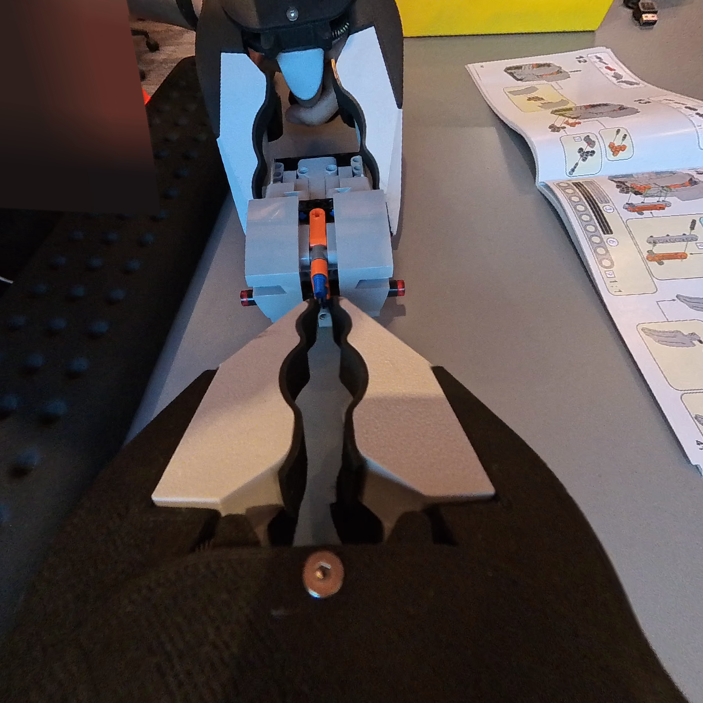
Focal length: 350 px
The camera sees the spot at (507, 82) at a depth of 30.5 centimeters.
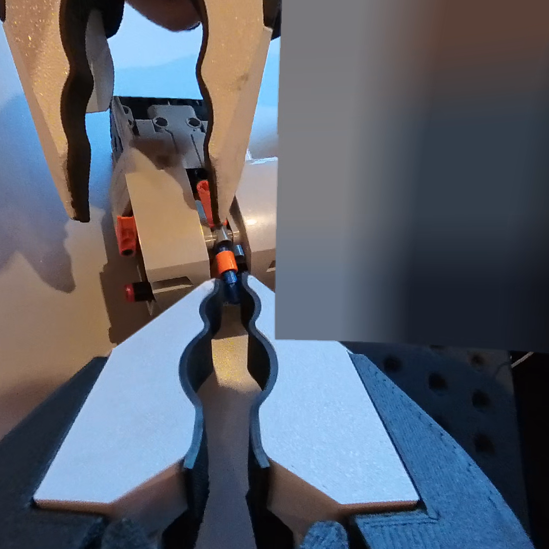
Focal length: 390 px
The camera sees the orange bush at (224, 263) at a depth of 14.8 centimeters.
